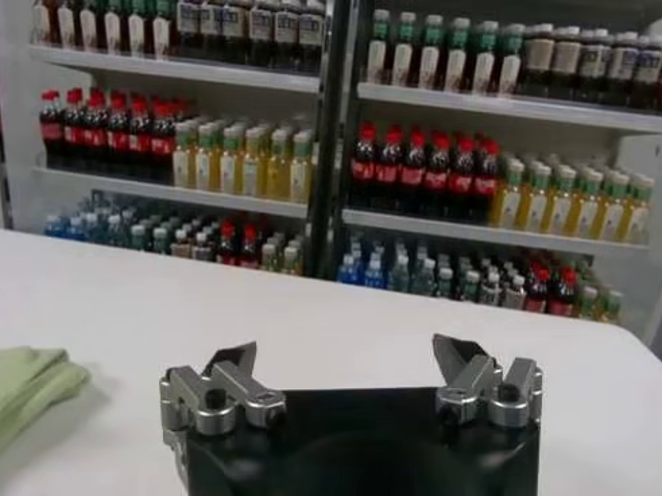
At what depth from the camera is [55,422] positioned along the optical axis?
0.34 m

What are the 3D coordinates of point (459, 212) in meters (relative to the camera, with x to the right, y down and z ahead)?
(0.384, -0.107, 1.320)

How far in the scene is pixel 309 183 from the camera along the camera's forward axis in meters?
1.34

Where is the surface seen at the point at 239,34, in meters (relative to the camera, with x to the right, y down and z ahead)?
(-0.260, -0.606, 1.254)

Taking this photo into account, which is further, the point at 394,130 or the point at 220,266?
the point at 394,130

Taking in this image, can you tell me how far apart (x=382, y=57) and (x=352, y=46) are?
147 millimetres

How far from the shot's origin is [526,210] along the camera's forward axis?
1.28 m

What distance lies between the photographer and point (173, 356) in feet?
1.41

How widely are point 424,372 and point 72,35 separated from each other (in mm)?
1421

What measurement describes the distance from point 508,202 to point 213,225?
95.6 cm

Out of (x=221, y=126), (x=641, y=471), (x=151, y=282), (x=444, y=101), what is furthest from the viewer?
(x=221, y=126)

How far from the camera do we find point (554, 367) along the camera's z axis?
19.20 inches

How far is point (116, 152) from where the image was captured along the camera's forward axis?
1.37 meters

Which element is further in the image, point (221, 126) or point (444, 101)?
point (221, 126)

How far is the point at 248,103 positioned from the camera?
1570mm

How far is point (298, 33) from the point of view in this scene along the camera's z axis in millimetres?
1244

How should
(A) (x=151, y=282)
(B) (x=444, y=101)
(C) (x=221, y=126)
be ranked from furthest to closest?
1. (C) (x=221, y=126)
2. (B) (x=444, y=101)
3. (A) (x=151, y=282)

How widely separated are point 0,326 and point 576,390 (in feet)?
1.93

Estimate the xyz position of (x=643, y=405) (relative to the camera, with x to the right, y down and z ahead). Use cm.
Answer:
(31.9, 16.0, 44.2)

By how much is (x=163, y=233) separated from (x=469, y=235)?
956 millimetres

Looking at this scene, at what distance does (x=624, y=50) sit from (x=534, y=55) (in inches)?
9.01

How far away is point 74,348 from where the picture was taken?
423 mm
